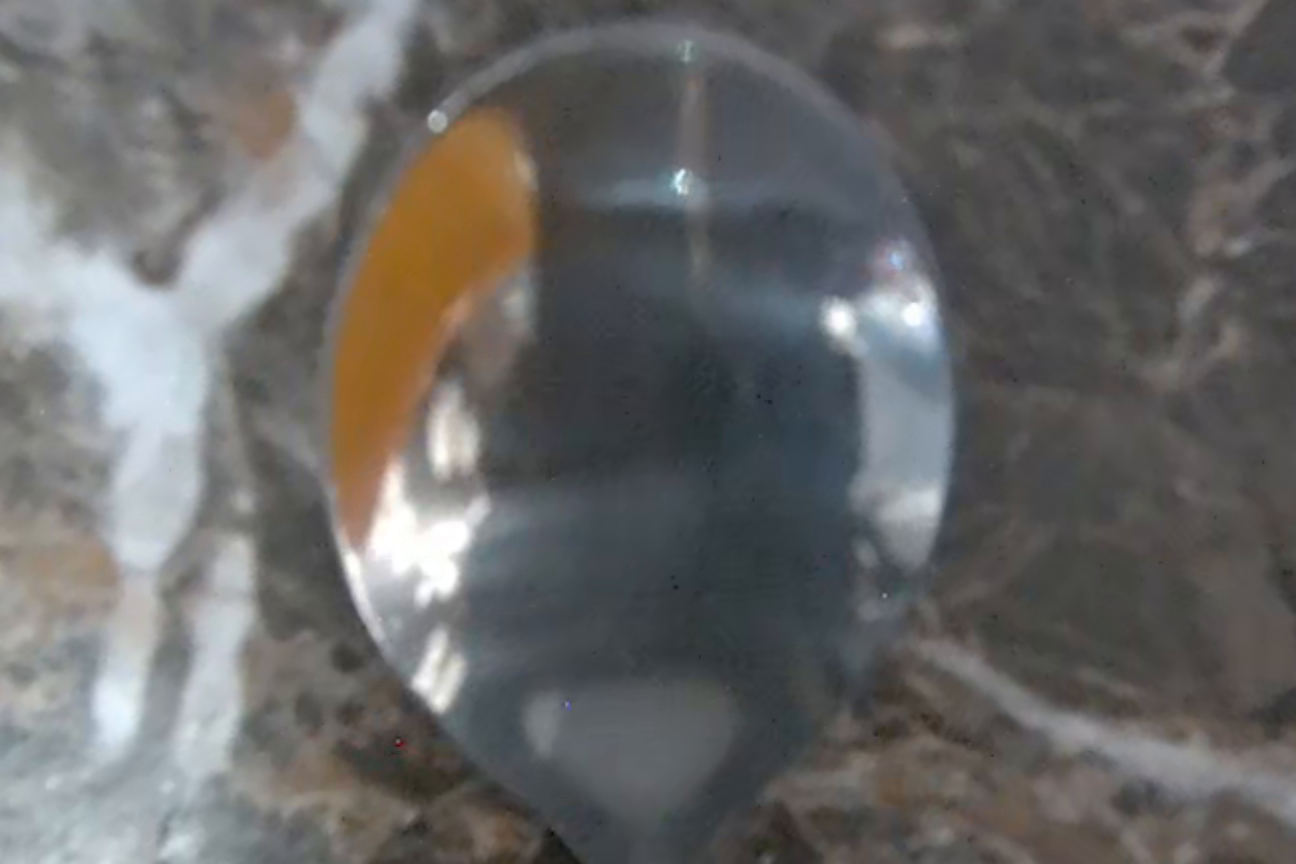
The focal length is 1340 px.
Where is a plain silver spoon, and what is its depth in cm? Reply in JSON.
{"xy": [556, 608], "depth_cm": 7.8}
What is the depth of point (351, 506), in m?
0.078
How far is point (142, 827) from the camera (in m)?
0.087
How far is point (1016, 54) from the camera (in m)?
0.079
